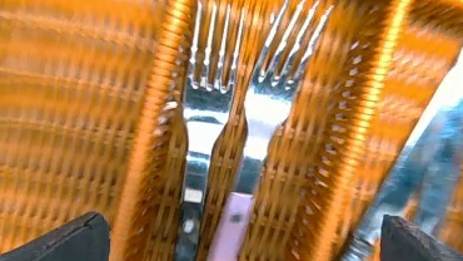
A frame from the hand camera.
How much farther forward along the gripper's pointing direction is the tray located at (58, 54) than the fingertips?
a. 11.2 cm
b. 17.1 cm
a.

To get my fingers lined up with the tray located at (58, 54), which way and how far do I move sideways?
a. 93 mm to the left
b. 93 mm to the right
a.

